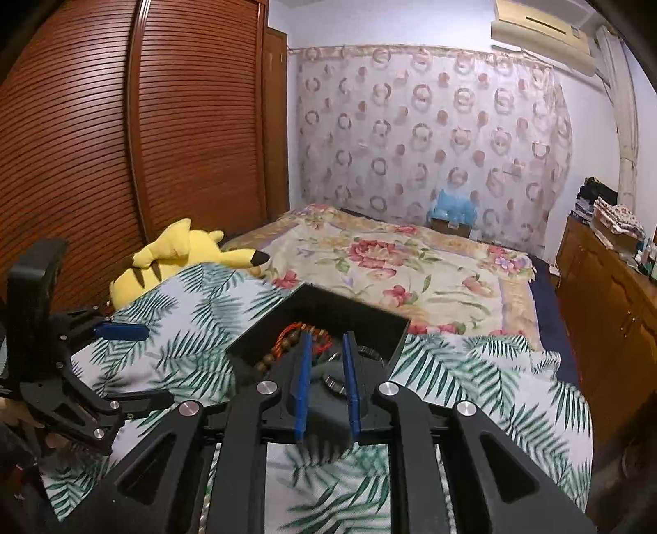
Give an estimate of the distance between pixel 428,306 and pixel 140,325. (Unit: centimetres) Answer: Around 77.6 centimetres.
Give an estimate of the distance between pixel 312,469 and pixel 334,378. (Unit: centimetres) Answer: Around 9.2 centimetres.
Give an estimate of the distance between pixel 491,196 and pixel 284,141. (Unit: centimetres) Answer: Around 181.8 centimetres.
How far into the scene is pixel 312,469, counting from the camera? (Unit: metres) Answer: Around 0.164 metres.
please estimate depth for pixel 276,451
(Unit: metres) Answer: Around 0.178 metres.
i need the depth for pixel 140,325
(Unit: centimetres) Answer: Around 20.3 centimetres.
